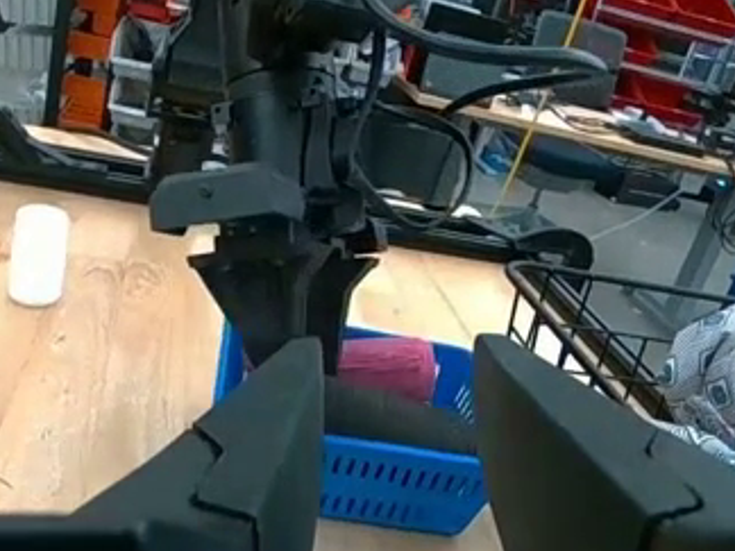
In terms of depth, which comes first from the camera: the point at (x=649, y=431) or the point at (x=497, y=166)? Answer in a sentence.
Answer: That would be the point at (x=649, y=431).
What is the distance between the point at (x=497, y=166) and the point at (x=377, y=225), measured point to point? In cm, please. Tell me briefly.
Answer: Best guess: 305.7 cm.
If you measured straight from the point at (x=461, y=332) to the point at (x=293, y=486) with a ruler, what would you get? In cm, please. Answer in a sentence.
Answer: I'd say 55.1 cm.
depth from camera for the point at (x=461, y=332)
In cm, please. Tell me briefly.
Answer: Roughly 62.0 cm from the viewpoint.
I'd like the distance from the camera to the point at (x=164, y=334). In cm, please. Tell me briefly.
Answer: Around 49.1 cm.
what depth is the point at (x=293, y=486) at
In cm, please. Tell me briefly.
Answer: 7.6 cm or so.
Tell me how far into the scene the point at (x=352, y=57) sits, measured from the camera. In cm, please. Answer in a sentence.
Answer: That's 33.8 cm.
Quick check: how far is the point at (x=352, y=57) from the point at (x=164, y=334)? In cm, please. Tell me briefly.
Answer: approx 24.6 cm
